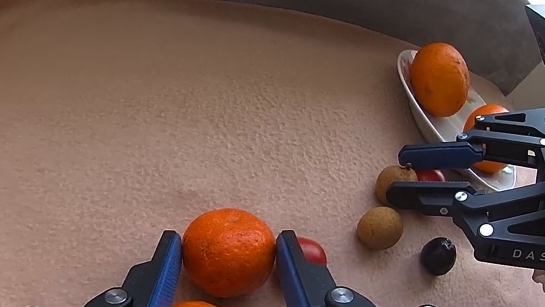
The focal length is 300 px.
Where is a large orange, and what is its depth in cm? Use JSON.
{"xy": [228, 245], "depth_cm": 11.2}
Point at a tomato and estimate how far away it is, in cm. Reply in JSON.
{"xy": [424, 174], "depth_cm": 17.6}
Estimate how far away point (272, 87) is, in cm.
21.1
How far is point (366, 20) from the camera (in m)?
0.271
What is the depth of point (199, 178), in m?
0.157
